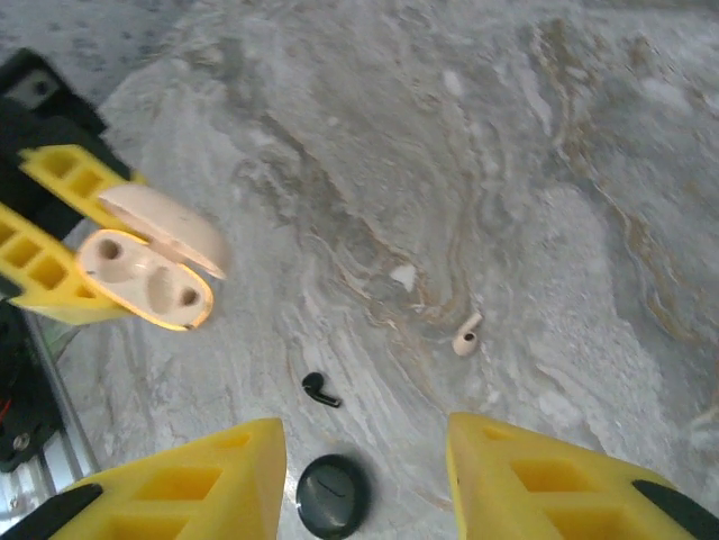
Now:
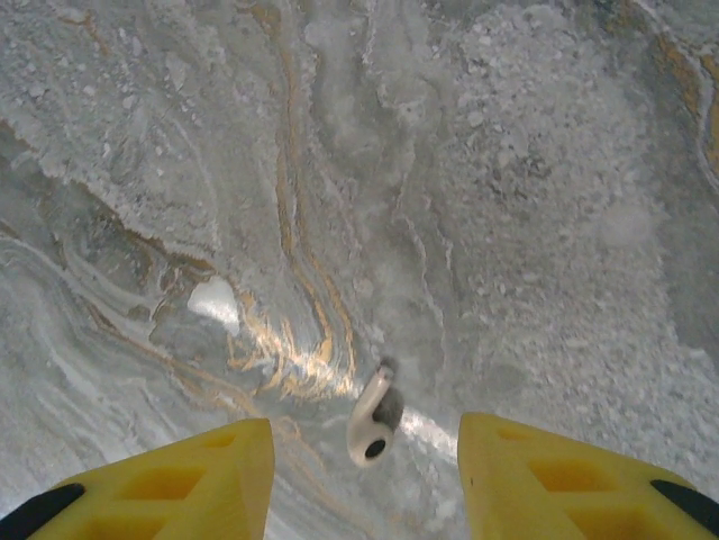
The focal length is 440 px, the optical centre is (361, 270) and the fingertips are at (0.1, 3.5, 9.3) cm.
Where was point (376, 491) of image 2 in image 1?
[456, 382]
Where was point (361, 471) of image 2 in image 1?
[451, 370]
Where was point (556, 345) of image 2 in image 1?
[563, 313]
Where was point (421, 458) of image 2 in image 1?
[486, 365]
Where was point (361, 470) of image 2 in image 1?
[451, 369]
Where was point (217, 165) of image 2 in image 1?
[428, 219]
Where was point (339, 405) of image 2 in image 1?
[450, 331]
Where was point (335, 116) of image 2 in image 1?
[484, 211]
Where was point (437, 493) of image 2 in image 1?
[490, 386]
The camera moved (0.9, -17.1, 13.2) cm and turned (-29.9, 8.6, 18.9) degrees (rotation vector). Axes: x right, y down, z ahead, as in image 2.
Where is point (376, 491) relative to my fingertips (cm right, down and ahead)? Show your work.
Same point in image 1: (456, 382)
Lens distortion: small
Without the rotation = (456, 382) rotated by (29.9, -8.6, -18.9) degrees = (382, 125)
Parallax in y = 125 - 491 = -366 px
Pixels from centre = 125 - 270 = -145 px
Depth = (focal length * move down - pixels from centre * move ahead) / parallax = (440 * (-17.1) - (-145) * 13.2) / (-366) = (-7524 - (-1914)) / (-366) = -5610 / (-366) = 15.3 cm
Right of the camera = (x - centre x) * depth / focal length = (376 - 361) * 15.3 / 440 = 0.5 cm
Down from the camera = (y - centre y) * depth / focal length = (491 - 270) * 15.3 / 440 = 7.7 cm
Offset = (right, down, depth) - fingertips = (0.5, 7.7, 15.3) - (0.1, 3.5, 9.3) = (0.4, 4.2, 6.0) cm
Would the fingertips close on that exact spot? no
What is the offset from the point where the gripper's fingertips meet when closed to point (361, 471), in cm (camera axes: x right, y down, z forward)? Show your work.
Same point in image 1: (451, 370)
Lens distortion: small
Without the rotation = (451, 370) rotated by (29.9, -8.6, -18.9) degrees = (374, 114)
Parallax in y = 114 - 471 = -357 px
Pixels from centre = 114 - 270 = -156 px
Depth = (focal length * move down - pixels from centre * move ahead) / parallax = (440 * (-17.1) - (-156) * 13.2) / (-357) = (-7524 - (-2059.2)) / (-357) = -5464.8 / (-357) = 15.3 cm
Right of the camera = (x - centre x) * depth / focal length = (361 - 361) * 15.3 / 440 = 0.0 cm
Down from the camera = (y - centre y) * depth / focal length = (471 - 270) * 15.3 / 440 = 7.0 cm
Offset = (right, down, depth) - fingertips = (0.0, 7.0, 15.3) - (0.1, 3.5, 9.3) = (-0.1, 3.5, 6.0) cm
Would the fingertips close on that exact spot? no
